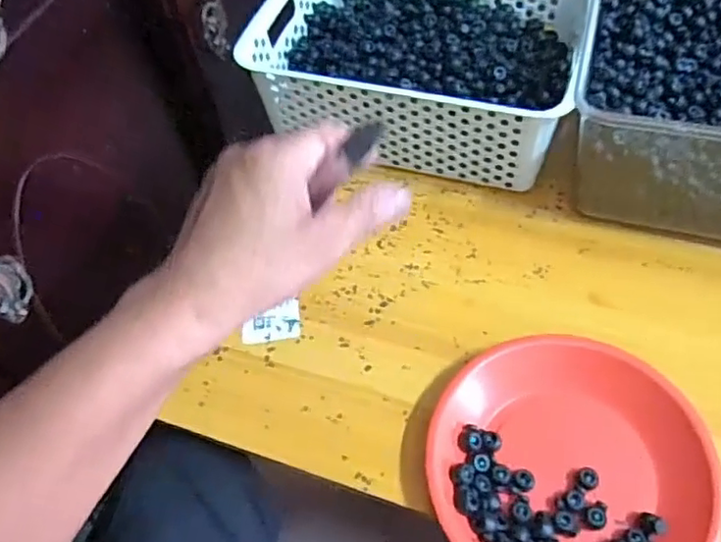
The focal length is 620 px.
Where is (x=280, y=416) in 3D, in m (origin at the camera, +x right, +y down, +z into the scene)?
(-0.064, 0.116, 0.489)

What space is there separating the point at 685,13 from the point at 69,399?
0.629 m

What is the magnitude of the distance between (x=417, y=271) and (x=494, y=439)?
168 mm

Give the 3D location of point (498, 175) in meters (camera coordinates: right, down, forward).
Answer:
(0.130, -0.090, 0.577)

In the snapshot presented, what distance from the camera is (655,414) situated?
0.433 meters

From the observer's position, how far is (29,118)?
532 millimetres

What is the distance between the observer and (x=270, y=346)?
0.524 metres

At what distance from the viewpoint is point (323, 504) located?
0.875 metres

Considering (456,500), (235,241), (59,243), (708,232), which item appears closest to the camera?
(235,241)

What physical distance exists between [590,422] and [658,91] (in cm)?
31.9

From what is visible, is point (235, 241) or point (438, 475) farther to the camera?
point (438, 475)

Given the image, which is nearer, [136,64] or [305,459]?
[305,459]

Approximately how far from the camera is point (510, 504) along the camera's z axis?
0.429 m

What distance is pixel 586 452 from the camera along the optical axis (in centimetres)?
44.3

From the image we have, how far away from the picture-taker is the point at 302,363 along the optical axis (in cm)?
51.5

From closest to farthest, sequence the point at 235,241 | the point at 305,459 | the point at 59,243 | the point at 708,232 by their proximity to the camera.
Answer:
the point at 235,241
the point at 305,459
the point at 708,232
the point at 59,243

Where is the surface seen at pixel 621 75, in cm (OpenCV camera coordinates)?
(23.8, -17.8, 55.7)

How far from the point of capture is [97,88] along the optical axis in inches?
22.97

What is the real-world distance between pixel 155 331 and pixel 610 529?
1.085 feet

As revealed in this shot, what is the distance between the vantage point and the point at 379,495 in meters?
0.449

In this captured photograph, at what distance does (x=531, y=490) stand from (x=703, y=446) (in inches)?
4.71

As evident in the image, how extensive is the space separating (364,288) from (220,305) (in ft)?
0.878

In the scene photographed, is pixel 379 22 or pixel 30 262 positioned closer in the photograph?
pixel 30 262
